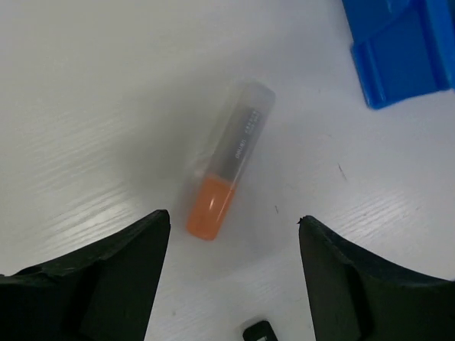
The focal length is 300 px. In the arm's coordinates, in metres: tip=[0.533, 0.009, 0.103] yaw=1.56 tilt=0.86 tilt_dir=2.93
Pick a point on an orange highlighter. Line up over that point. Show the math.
Orange highlighter: pixel (250, 114)
Where the gripper would land: (215, 205)
Gap right in the picture ≈ 0.027 m
Gap up in the picture ≈ 0.068 m
Picture right, in the arm's axes = (cos(yaw), sin(yaw)) = (cos(1.56), sin(1.56)) = (0.011, 1.000)
Picture up, in the arm's axes = (-sin(yaw), cos(yaw)) = (-1.000, 0.011)
Move = gap right · picture right + gap up · picture up = 0.027 · (0.011, 1.000) + 0.068 · (-1.000, 0.011) = (-0.068, 0.028) m
Target = tip + move = (0.533, 0.009) + (-0.068, 0.028) = (0.465, 0.037) m
Length of the move = √((-0.068)² + 0.028²) = 0.074 m
Lined up before the move (within 0.02 m)? 0.074 ≥ 0.02, so no
